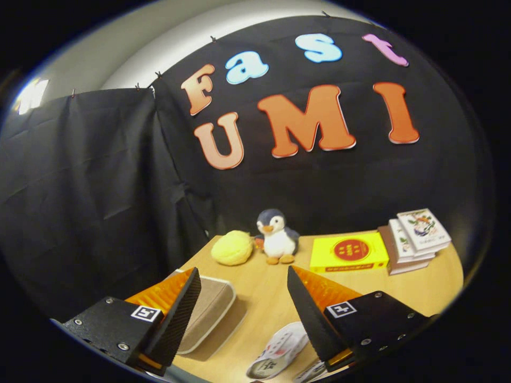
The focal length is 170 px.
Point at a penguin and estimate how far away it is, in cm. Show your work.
Location: (277, 235)
Endpoints: (263, 240), (296, 231)
Apparent span = √((296 − 263)² + (240 − 231)²) = 34 px
True span ≈ 12.5 cm
Depth = focal length × true span ÷ apparent span = 170 × 12.5 ÷ 34 = 62.5 cm
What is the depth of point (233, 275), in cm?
59.2
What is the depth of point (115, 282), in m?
0.714
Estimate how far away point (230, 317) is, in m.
0.346
